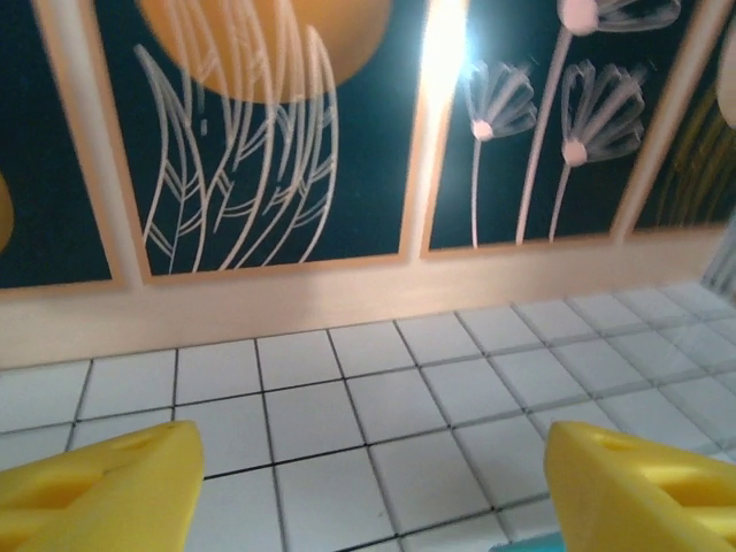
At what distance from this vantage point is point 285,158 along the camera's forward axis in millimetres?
500

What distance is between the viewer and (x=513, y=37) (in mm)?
498

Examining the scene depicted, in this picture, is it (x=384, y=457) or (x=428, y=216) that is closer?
(x=384, y=457)

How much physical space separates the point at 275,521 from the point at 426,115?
0.449 meters

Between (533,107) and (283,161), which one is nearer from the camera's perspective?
(283,161)

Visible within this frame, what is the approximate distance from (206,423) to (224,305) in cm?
15.0

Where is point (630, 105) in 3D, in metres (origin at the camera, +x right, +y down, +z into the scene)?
(0.346, -0.227, 0.589)

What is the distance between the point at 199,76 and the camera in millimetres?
433

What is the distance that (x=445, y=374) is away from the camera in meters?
0.589

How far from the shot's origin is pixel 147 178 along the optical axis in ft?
1.544

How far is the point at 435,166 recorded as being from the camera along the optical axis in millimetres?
558

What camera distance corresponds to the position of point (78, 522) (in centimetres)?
5.8

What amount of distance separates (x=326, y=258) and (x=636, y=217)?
49.4 centimetres

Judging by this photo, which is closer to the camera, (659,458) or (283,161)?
(659,458)

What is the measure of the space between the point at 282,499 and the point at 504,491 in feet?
0.723

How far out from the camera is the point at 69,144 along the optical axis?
1.420 ft

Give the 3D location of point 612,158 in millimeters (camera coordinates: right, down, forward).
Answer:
(343, -168, 629)

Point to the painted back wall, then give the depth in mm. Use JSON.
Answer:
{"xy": [289, 115], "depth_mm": 477}
